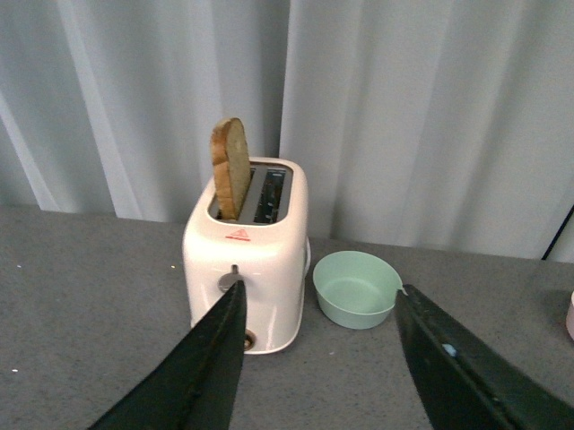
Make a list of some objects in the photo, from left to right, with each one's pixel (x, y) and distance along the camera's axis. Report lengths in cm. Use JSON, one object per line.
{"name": "bread slice", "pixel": [229, 145], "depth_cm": 38.7}
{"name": "white toaster", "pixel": [266, 248], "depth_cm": 34.8}
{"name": "green bowl", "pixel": [357, 290], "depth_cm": 53.2}
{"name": "gray curtain", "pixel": [436, 124], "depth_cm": 50.4}

